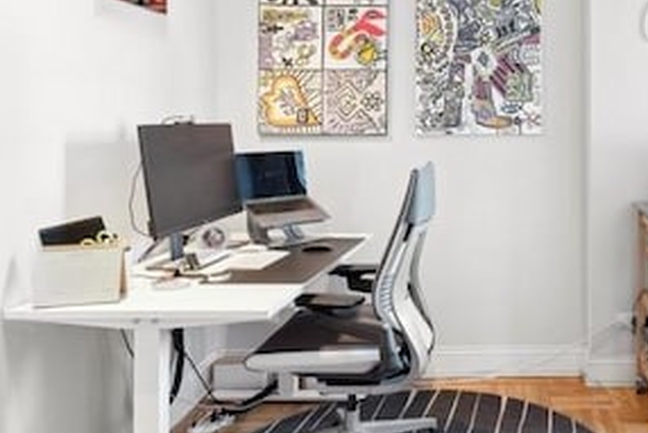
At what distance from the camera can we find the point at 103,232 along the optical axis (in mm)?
2260

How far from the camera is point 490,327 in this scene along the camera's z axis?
3511mm

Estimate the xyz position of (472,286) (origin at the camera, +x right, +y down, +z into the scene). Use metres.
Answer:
(0.73, 0.33, 3.50)

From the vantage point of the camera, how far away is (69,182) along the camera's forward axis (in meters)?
2.38

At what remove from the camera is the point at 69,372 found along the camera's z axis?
244 cm

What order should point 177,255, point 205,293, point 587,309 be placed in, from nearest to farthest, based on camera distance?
point 205,293 → point 177,255 → point 587,309

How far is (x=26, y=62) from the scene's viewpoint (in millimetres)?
2135

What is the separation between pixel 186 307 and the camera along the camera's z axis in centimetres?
207

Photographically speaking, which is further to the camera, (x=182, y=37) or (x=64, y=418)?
(x=182, y=37)

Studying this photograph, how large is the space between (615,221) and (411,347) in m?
1.46

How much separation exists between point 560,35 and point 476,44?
0.41 metres

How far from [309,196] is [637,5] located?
1.79 metres

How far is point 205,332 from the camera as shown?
3.45 m

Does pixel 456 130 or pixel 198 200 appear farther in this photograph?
pixel 456 130

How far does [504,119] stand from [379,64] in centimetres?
65

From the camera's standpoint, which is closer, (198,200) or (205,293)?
(205,293)

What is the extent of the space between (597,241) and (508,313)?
1.82 feet

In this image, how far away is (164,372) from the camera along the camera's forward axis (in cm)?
214

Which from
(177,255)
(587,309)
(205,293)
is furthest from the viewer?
(587,309)

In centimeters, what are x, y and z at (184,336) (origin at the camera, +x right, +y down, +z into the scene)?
(-55, 48, 320)

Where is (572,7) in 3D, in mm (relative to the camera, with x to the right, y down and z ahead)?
(1191, -998, 3259)

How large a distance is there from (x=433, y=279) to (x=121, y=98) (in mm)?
1692

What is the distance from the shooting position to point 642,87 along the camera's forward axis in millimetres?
3156
